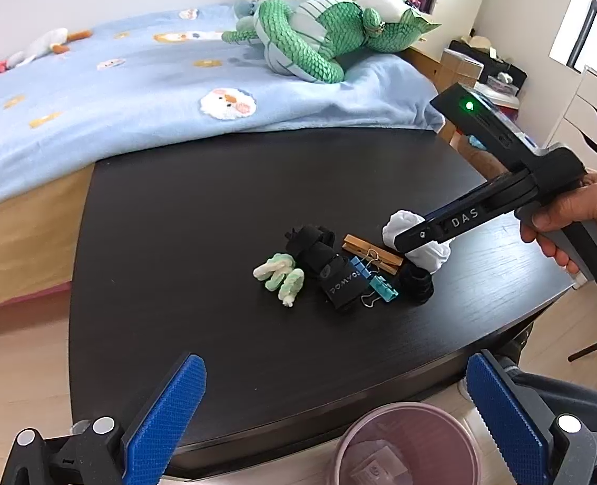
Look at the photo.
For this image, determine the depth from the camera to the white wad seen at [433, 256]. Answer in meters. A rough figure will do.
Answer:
0.30
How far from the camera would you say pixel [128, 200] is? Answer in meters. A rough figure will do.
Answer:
0.34
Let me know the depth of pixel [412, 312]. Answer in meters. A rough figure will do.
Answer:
0.28
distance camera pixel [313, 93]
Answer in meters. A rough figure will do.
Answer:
0.48
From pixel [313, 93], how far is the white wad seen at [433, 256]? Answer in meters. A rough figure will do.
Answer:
0.33
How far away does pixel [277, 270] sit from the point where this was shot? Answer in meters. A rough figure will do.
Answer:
0.26
